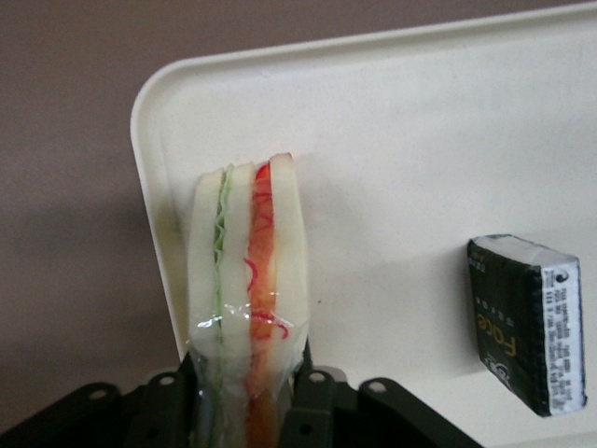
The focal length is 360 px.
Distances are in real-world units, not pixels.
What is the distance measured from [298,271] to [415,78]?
0.404 feet

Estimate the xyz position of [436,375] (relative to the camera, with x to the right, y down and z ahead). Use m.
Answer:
(0.081, 0.088, 0.216)

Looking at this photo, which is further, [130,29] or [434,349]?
[434,349]

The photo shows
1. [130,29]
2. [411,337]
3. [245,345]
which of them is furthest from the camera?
[411,337]

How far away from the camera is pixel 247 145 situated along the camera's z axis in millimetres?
189

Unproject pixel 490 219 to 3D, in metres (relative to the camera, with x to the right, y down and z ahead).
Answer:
(0.105, -0.005, 0.201)

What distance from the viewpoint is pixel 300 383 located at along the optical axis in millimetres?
114

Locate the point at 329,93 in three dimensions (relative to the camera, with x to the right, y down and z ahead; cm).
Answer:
(1.5, -6.9, 18.6)

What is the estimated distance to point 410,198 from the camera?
0.197m

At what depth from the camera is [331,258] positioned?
0.659 feet

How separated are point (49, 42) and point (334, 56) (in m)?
0.141

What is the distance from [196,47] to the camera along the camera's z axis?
18.0 centimetres

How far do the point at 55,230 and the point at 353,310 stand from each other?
169 mm

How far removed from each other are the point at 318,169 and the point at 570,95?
13.9 centimetres

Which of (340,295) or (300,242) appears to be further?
(340,295)

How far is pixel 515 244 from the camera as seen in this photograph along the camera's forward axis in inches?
7.06

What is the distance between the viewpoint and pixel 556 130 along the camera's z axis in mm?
194

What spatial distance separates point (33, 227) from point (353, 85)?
185mm

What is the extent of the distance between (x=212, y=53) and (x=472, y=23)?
13.2 cm

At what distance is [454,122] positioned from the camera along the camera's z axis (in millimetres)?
191

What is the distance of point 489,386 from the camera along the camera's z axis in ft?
0.718

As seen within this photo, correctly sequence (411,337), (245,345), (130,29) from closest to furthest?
(245,345) < (130,29) < (411,337)

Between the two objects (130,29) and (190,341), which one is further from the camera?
(130,29)
